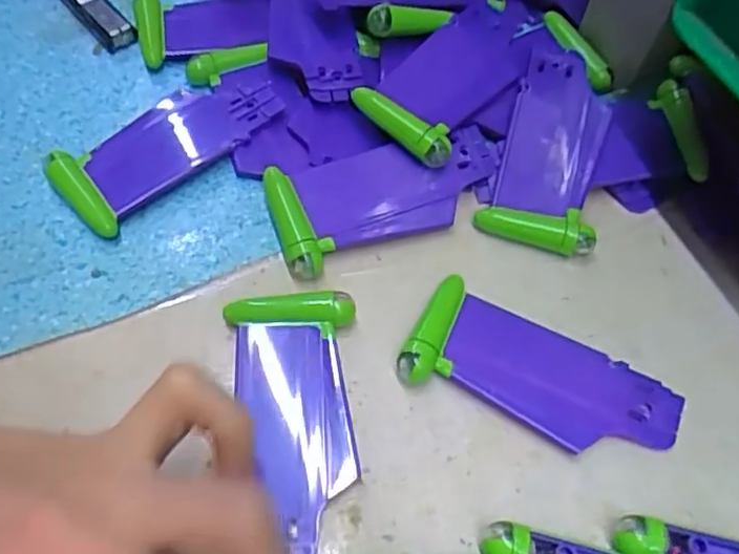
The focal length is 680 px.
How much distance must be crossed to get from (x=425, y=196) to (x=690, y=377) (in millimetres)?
113

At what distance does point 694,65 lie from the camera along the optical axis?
0.927 ft

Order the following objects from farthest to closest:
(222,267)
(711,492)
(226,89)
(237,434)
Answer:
1. (226,89)
2. (222,267)
3. (711,492)
4. (237,434)

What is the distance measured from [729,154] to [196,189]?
0.208 meters

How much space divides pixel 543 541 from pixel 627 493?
35 millimetres

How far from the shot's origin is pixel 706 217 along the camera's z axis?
0.272 m

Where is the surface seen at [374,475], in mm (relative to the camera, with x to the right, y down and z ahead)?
(1, 63, 216)

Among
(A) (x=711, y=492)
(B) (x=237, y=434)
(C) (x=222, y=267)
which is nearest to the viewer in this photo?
(B) (x=237, y=434)

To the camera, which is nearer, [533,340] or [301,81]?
[533,340]

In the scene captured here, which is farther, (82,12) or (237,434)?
(82,12)

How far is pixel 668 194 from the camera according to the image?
0.911 ft

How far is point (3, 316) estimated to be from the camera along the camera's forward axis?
0.232m

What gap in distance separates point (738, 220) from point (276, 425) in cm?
19.0

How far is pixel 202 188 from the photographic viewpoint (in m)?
0.267

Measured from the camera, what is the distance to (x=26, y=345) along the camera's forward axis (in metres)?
0.230

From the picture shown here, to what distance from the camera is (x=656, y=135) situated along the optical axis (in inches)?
10.92

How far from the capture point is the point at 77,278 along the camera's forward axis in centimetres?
24.2

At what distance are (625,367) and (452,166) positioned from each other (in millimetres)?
97

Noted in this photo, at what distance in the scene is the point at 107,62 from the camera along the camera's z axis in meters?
0.298

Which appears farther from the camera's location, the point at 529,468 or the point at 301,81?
the point at 301,81

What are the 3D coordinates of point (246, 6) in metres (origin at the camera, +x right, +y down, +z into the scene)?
(-0.058, -0.127, 0.318)

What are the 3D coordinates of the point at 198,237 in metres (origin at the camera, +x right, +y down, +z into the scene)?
(-0.064, -0.015, 0.255)

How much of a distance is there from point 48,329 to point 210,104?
110 millimetres
